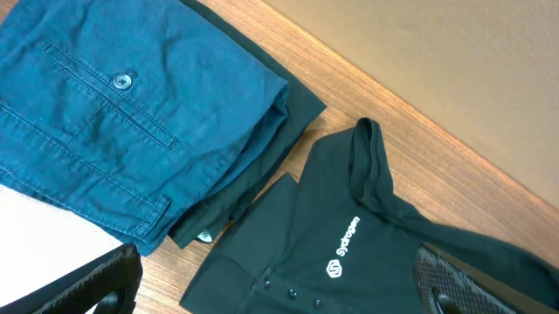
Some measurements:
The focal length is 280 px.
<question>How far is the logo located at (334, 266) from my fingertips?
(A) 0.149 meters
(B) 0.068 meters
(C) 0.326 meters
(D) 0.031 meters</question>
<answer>(C)</answer>
